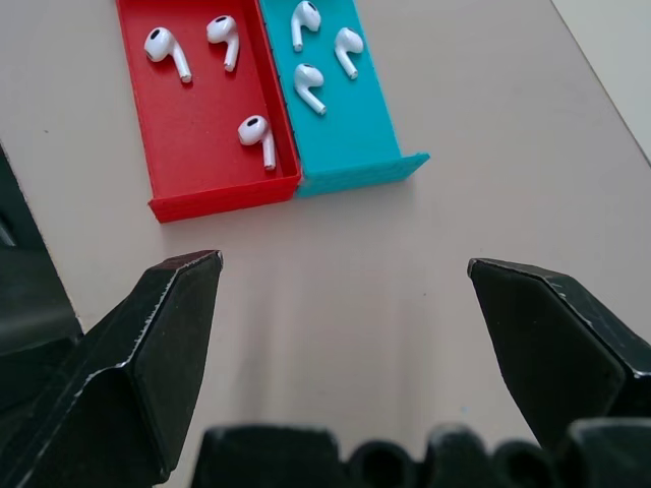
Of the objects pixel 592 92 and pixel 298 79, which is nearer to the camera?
pixel 298 79

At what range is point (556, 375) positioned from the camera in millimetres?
70

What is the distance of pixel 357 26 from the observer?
0.26 m

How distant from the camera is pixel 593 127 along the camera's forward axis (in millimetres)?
294

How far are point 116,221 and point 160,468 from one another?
16.4 cm

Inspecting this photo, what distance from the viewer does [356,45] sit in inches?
9.86

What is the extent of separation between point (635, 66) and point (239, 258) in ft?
1.13

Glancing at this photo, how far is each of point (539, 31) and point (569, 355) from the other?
0.32 metres

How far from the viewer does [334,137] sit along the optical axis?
239mm

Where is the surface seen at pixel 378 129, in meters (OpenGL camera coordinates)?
(0.035, 0.070, -0.247)

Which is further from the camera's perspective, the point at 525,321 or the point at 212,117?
the point at 212,117

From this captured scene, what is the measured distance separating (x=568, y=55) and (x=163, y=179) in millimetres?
308

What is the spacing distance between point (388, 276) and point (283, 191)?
0.07 metres

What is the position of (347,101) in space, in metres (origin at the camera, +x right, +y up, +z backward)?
(0.016, 0.087, -0.247)

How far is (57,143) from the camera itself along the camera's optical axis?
20.4 cm

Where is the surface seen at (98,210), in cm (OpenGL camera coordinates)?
(-11.2, 1.6, -20.1)

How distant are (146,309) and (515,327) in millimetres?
71

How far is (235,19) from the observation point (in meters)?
0.24

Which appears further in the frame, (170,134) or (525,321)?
(170,134)

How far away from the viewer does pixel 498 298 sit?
3.49 inches

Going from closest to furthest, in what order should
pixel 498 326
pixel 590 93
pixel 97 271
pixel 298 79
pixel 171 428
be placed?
pixel 171 428, pixel 498 326, pixel 97 271, pixel 298 79, pixel 590 93

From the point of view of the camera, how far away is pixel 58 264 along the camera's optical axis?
0.628ft

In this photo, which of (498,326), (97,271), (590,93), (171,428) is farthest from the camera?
(590,93)
